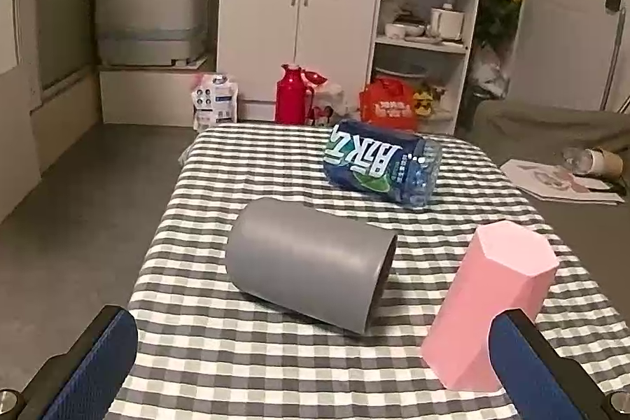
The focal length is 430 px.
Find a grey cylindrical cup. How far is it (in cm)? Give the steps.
Pixel: (311, 264)
Endpoints: (291, 312), (322, 211)
Size in pixels = √((322 − 291)² + (312 − 211)²) = 106 px
Actual size ≈ 6.9 cm
Distance from the camera = focal length × actual size ÷ size in pixels = 430 × 6.9 ÷ 106 = 28.0 cm
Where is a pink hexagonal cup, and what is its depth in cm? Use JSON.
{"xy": [489, 305], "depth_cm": 21.6}
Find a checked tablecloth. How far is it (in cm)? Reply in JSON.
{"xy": [300, 417], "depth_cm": 22.1}
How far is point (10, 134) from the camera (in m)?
1.165
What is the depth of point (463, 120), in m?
2.225
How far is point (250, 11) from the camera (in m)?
1.811
